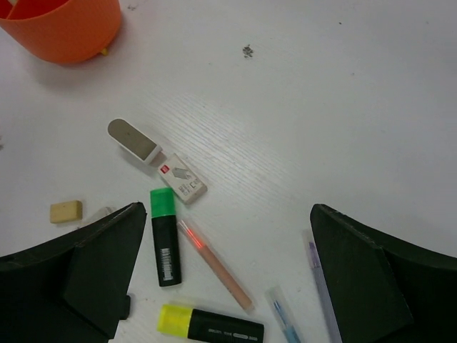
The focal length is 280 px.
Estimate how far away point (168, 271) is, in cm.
29.2
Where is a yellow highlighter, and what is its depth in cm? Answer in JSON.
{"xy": [211, 324], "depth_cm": 27.2}
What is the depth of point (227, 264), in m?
0.301
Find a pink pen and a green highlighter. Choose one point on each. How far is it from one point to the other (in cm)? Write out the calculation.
Pink pen: at (214, 266), depth ≈ 29.6 cm
Green highlighter: at (164, 246), depth ≈ 29.9 cm
Offset across the image ≈ 5.7 cm
Depth offset = 29.9 - 29.6 = 0.3 cm
Distance = √(offset across the image² + depth offset²) = √(5.7² + 0.3²) = 5.7 cm
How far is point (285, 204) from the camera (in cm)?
31.5
